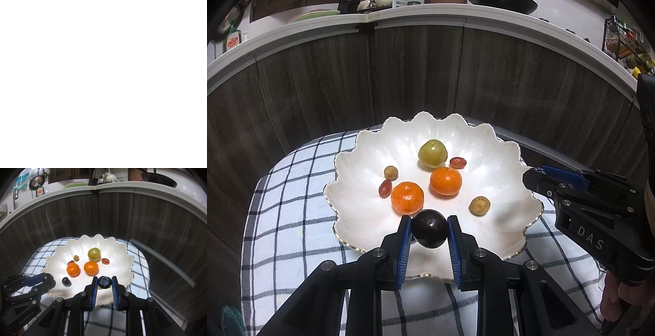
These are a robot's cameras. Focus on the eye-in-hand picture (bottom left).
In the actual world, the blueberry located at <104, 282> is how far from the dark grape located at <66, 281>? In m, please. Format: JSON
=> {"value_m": 0.156}
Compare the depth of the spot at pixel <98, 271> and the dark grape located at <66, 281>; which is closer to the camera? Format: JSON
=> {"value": "dark grape located at <66, 281>"}
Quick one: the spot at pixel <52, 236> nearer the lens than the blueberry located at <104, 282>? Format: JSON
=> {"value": false}
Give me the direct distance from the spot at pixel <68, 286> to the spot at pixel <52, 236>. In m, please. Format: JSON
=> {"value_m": 0.506}
